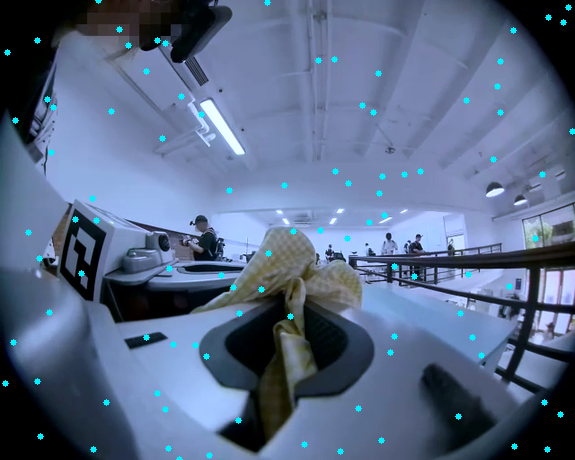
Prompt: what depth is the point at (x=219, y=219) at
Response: That's 3.78 meters.

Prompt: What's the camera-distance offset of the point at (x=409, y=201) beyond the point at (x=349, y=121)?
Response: Something like 0.77 meters.

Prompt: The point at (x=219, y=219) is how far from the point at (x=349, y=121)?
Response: About 4.16 meters, straight-line.

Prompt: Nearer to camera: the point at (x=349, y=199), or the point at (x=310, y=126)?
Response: The point at (x=310, y=126) sits closer.

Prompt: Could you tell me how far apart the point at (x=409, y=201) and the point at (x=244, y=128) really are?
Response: Close to 4.43 meters.

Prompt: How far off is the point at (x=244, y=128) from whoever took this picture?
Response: The point at (x=244, y=128) sits about 2.25 meters away.

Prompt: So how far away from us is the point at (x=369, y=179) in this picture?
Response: It's 3.14 meters away.

